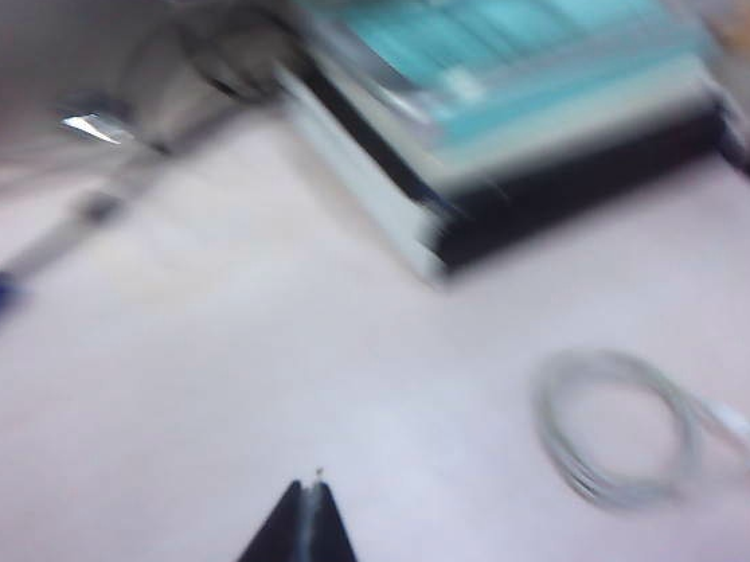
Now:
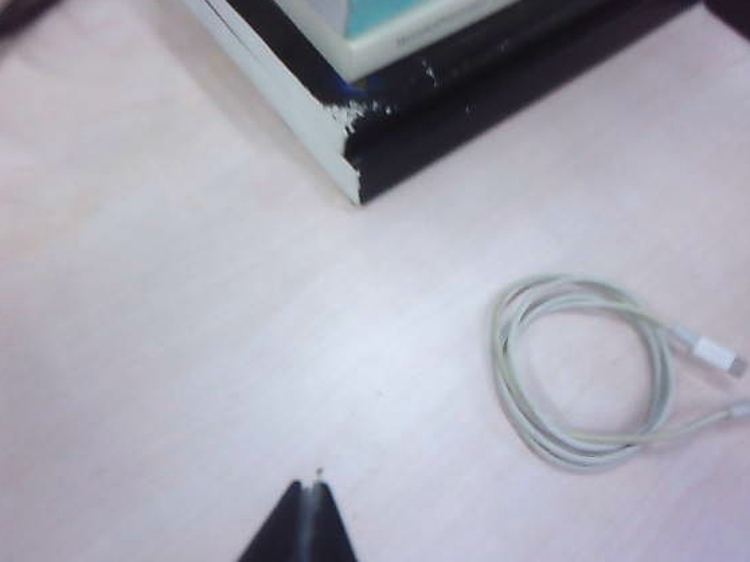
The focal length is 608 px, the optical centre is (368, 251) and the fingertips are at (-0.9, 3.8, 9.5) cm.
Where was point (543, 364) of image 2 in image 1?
[585, 418]
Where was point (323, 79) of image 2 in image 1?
[410, 182]
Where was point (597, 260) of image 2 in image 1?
[634, 345]
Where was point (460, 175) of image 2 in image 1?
[519, 272]
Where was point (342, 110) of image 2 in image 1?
[422, 204]
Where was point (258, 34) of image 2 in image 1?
[364, 149]
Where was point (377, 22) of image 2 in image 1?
[454, 144]
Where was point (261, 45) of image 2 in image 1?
[365, 158]
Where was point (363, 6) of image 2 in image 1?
[446, 132]
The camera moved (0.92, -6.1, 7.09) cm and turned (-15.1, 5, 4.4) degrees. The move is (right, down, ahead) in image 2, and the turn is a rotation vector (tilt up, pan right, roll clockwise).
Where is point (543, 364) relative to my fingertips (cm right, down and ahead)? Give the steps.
In image 1: (585, 418)
Lens distortion: small
With the camera's turn undone = (585, 418) rotated by (15.1, -5, -4.4) degrees = (526, 238)
Disparity in y = 238 − 364 = -126 px
Pixels from centre = 238 − 251 = -13 px
Depth = (focal length × move down − pixels from centre × move ahead) ÷ disparity = (608 × (-6.1) − (-13) × 7.09) ÷ (-126) = (-3708.8 − (-92.17)) ÷ (-126) = -3616.63 ÷ (-126) = 28.7 cm
Right of the camera = (x − centre x) × depth ÷ focal length = (543 − 368) × 28.7 ÷ 608 = 8.3 cm
Down from the camera = (y − centre y) × depth ÷ focal length = (364 − 251) × 28.7 ÷ 608 = 5.3 cm
Offset = (right, down, depth) − fingertips = (8.3, 5.3, 28.7) − (-0.9, 3.8, 9.5) = (9.2, 1.5, 19.2) cm
Between the fingers? no
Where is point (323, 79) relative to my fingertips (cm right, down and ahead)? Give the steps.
In image 1: (410, 182)
Lens distortion: small
With the camera's turn undone = (410, 182) rotated by (15.1, -5, -4.4) degrees = (345, 10)
Disparity in y = 10 − 79 = -69 px
Pixels from centre = 10 − 251 = -241 px
Depth = (focal length × move down − pixels from centre × move ahead) ÷ disparity = (608 × (-6.1) − (-241) × 7.09) ÷ (-69) = (-3708.8 − (-1708.69)) ÷ (-69) = -2000.11 ÷ (-69) = 29.0 cm
Right of the camera = (x − centre x) × depth ÷ focal length = (323 − 368) × 29.0 ÷ 608 = -2.1 cm
Down from the camera = (y − centre y) × depth ÷ focal length = (79 − 251) × 29.0 ÷ 608 = -8.2 cm
Offset = (right, down, depth) − fingertips = (-2.1, -8.2, 29.0) − (-0.9, 3.8, 9.5) = (-1.2, -12.0, 19.5) cm
Between the fingers? no
